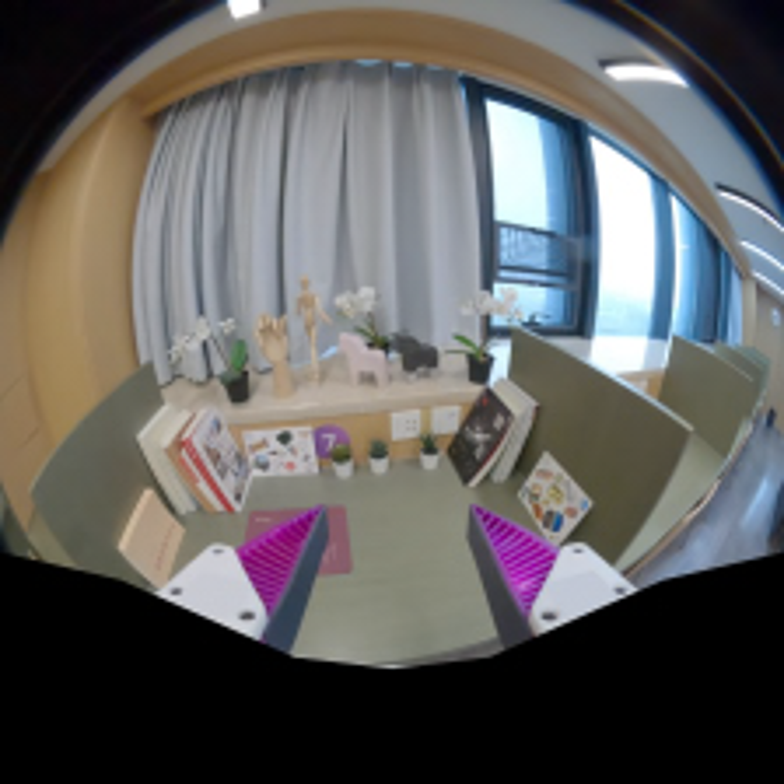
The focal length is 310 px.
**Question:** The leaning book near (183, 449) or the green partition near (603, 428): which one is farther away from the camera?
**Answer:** Looks like the leaning book.

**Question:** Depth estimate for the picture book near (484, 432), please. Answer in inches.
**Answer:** Somewhere near 32.0 inches.

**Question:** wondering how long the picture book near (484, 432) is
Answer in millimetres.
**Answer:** About 249 millimetres, I think.

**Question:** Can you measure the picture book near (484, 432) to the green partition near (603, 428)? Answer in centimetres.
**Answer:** It's about 35.4 centimetres.

